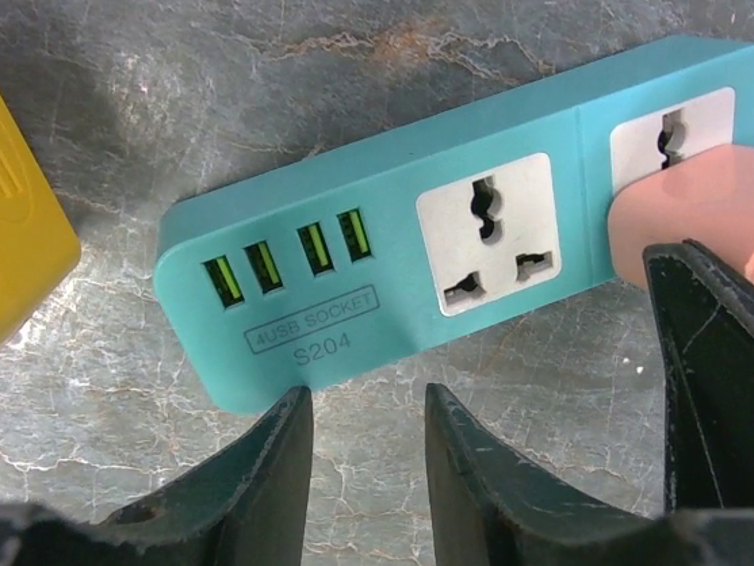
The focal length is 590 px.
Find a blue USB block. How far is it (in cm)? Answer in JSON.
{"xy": [310, 278], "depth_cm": 13.6}
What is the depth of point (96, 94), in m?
0.14
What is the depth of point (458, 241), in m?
0.14
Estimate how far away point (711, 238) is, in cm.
11.6
